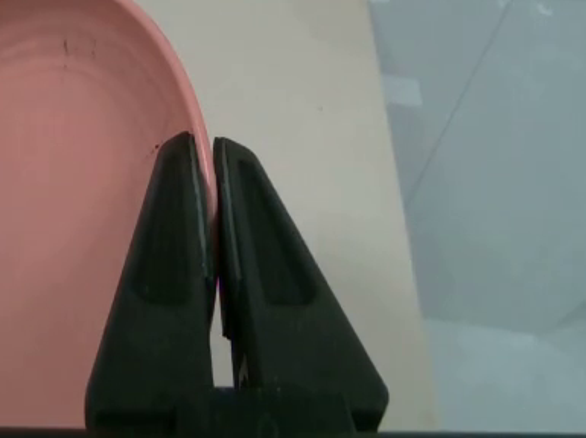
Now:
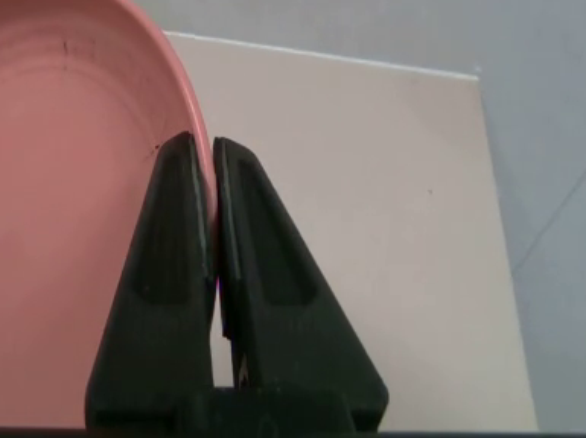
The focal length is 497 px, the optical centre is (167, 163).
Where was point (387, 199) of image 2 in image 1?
[280, 123]
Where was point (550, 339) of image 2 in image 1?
[454, 235]
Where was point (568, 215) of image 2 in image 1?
[460, 116]
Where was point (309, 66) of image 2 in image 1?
out of view
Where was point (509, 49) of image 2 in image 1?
out of view
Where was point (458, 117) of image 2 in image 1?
[347, 30]
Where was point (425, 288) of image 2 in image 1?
[318, 208]
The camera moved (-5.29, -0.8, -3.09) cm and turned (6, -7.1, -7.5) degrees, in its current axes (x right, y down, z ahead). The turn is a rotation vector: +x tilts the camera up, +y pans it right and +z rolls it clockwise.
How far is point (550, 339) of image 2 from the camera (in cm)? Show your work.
Match in image 1: (454, 235)
Lens distortion: too large to triangulate
Depth ~ 85.2 cm
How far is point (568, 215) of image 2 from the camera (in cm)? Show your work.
Match in image 1: (460, 116)
Lens distortion: too large to triangulate
Depth ~ 69.8 cm
